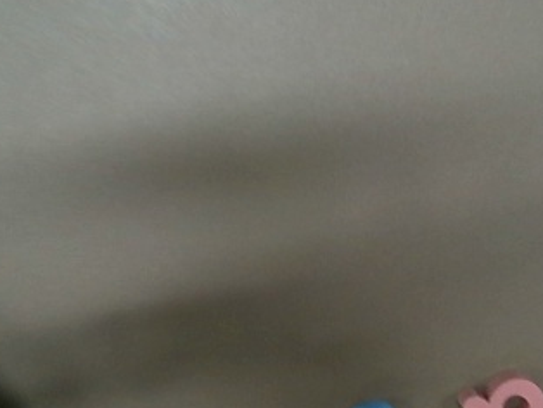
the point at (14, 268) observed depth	0.25 m.
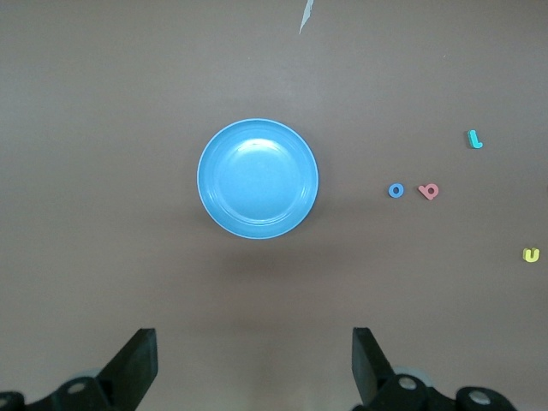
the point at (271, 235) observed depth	0.56 m.
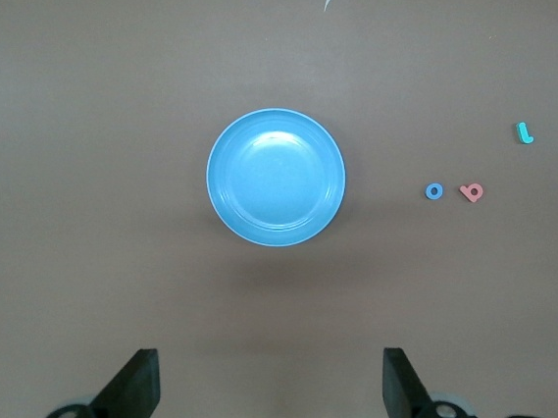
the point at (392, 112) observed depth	0.54 m.
